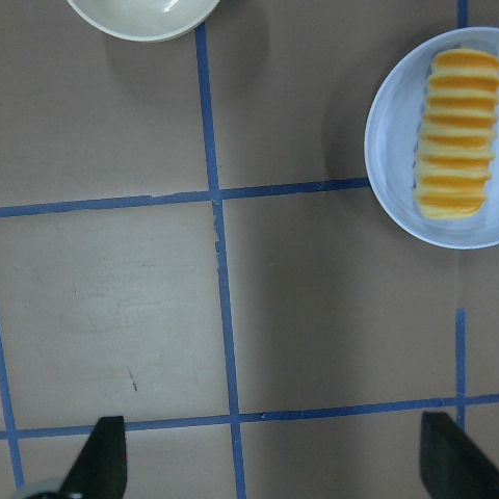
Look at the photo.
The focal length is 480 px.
- For alignment with the bread at x=457, y=133, how should the TCP move sideways and vertically in the tool frame? Say it as you would aloud.
- Seven inches to the right, five inches up
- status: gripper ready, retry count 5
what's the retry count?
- 5
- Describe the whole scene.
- A grey-beige surface is divided by blue lines into a rough grid. At the upper right, a white round dish holds a yellow-orange ridged piece that looks like bread or pastry, and another white dish is cut off at the top edge. Dark gripper parts show in the bottom corners.
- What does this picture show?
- A wrist or gripper camera view looking down at a tabletop marked with blue lines, with a ridged yellow-orange food-like item in a white dish and part of another white dish at the top edge.
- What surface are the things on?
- Grey-beige surface with blue grid lines
- what's the forward distance to the bread at x=457, y=133 from the fingertips along the gripper's axis
Say it as you would aloud.
- Eleven inches
